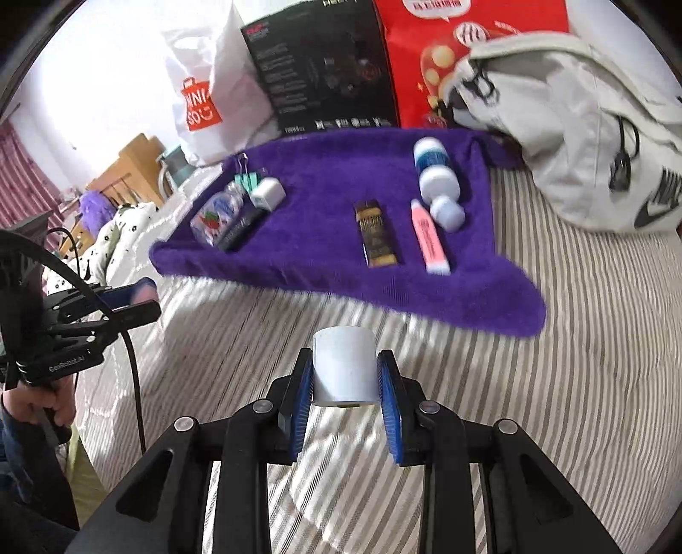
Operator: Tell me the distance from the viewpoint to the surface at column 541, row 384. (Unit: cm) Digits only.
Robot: 12.8
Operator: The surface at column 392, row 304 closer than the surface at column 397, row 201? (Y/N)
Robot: Y.
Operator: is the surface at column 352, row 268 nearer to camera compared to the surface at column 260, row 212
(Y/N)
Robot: Y.
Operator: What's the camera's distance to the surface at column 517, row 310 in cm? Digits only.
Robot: 14.2
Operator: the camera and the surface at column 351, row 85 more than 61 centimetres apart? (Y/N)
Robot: N.
